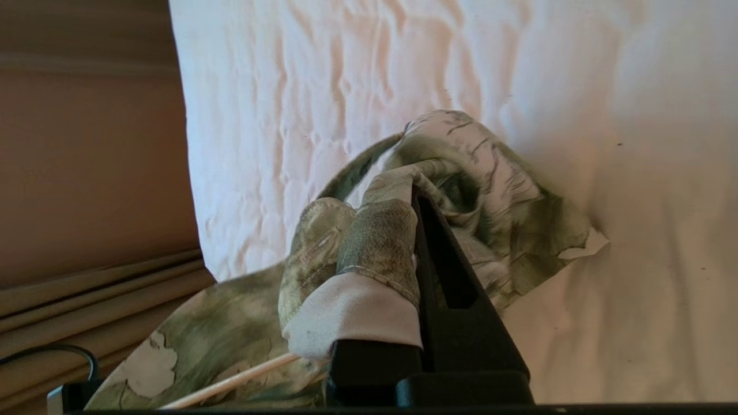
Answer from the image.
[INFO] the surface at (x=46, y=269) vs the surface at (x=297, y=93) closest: the surface at (x=297, y=93)
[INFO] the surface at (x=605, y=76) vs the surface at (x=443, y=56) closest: the surface at (x=605, y=76)
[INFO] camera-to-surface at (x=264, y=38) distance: 19 inches
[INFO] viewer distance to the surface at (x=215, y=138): 26 inches
